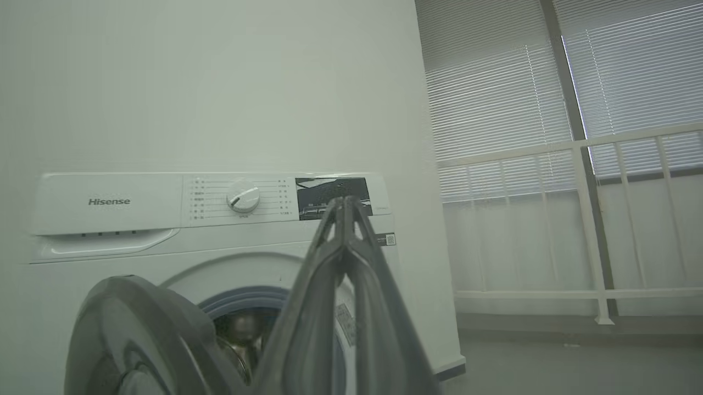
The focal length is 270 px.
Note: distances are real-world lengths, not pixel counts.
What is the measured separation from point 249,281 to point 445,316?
112.3cm

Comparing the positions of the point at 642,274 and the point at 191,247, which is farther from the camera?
the point at 642,274

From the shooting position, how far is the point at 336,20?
124.1 centimetres

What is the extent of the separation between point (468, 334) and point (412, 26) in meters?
1.823

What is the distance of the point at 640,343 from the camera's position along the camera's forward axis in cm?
123.3

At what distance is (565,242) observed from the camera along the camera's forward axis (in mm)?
1645

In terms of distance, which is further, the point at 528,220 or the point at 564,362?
the point at 528,220

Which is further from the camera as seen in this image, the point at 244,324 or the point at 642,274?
the point at 642,274

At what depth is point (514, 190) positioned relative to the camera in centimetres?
178.3

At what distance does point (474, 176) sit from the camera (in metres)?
1.902

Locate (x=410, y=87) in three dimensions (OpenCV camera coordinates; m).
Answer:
(0.322, -0.543, 1.423)

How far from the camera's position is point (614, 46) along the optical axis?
154.6 cm

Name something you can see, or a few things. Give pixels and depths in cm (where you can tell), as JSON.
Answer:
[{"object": "gasket", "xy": [241, 295], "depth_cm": 46.4}, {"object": "washing machine door", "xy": [127, 328]}]

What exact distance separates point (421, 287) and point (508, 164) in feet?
3.642

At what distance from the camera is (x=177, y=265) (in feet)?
1.399

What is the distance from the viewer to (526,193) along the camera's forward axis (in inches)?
68.89

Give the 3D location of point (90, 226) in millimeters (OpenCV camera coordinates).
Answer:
(-395, 55, 397)

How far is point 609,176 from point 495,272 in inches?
35.42
